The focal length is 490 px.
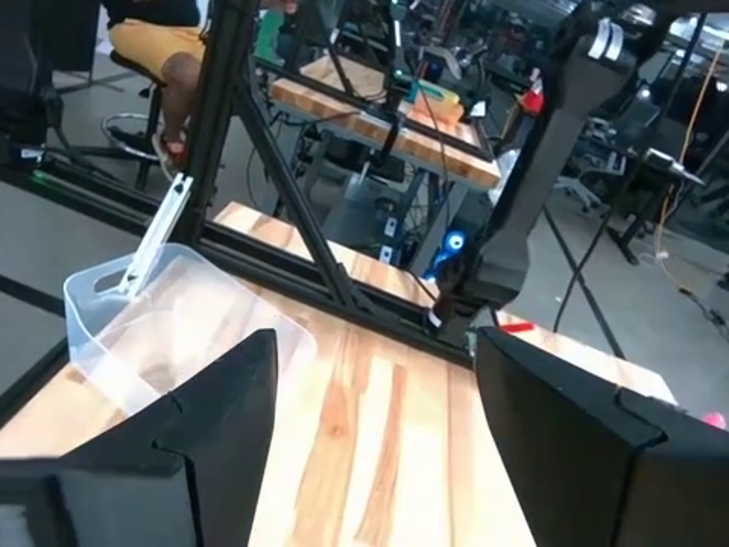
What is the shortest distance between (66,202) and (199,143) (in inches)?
8.60

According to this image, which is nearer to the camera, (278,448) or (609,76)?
(278,448)

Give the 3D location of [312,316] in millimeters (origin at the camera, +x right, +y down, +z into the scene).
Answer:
(-66, 54, 618)

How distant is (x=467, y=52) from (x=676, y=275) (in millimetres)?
3195

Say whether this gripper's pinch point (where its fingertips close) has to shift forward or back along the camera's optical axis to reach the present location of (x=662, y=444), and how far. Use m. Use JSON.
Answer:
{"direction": "back", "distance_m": 0.049}

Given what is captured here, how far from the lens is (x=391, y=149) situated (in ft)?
5.040

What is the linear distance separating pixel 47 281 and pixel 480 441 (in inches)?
65.21

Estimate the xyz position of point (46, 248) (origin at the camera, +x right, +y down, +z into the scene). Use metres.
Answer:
(-1.194, -0.094, 1.784)

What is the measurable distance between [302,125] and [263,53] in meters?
0.320

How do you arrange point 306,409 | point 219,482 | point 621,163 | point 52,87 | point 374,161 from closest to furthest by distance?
point 219,482
point 306,409
point 52,87
point 374,161
point 621,163

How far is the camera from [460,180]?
158.4 cm

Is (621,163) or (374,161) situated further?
(621,163)

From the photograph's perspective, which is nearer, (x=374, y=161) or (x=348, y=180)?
(x=374, y=161)

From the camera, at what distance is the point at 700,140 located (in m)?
4.571

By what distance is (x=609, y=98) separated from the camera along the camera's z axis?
0.508 metres

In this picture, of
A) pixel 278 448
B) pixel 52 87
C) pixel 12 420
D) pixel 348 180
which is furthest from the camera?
pixel 348 180

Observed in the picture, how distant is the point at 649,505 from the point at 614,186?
17.052 ft

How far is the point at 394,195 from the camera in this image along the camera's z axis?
9.662ft

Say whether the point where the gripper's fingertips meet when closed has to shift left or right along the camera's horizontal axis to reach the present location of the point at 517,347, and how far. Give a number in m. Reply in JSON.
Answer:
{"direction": "right", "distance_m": 0.024}

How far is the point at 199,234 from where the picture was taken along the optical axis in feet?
2.021

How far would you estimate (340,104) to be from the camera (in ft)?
5.163

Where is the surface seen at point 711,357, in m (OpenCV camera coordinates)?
(2.188, 0.533, 3.217)

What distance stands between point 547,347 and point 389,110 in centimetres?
108.5

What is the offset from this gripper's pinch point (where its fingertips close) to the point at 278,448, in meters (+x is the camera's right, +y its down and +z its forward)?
(-0.082, 0.139, 0.331)

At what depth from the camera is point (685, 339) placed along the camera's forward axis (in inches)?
129.86

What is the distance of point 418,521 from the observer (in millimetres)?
435

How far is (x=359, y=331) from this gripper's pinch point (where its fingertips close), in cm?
52.2
